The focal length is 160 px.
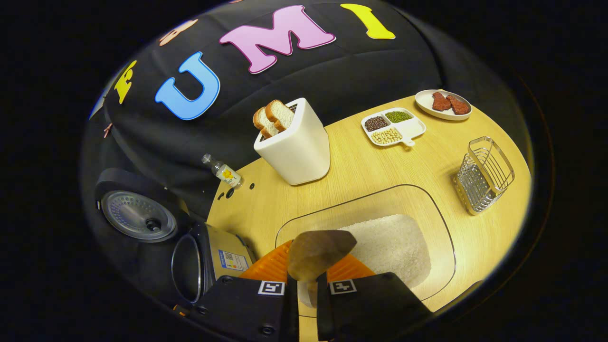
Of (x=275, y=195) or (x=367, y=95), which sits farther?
(x=367, y=95)

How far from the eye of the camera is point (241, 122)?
60.0 centimetres

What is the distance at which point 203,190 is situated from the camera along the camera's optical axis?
32.55 inches

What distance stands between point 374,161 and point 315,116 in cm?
23.5

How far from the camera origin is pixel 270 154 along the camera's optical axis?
1.070 feet

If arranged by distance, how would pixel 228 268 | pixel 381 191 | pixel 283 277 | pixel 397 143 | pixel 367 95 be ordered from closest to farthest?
pixel 283 277 < pixel 228 268 < pixel 381 191 < pixel 397 143 < pixel 367 95

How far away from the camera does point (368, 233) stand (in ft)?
0.68

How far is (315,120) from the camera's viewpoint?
408 millimetres

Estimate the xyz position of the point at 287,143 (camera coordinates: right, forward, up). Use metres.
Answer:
(-0.038, 0.301, 0.075)

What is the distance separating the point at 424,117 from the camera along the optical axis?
0.33 meters

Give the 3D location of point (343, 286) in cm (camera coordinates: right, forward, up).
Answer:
(2.1, 6.1, -7.1)

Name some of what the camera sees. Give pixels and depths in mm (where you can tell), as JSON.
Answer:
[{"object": "counter", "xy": [370, 166], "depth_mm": 341}, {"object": "wooden spoon", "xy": [320, 254]}]

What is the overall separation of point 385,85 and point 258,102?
576mm

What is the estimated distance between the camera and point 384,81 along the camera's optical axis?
1.598ft

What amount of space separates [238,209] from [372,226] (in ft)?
1.50

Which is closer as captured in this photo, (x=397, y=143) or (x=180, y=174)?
(x=397, y=143)

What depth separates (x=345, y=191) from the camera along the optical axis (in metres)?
0.34

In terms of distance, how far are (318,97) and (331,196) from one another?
0.47 meters
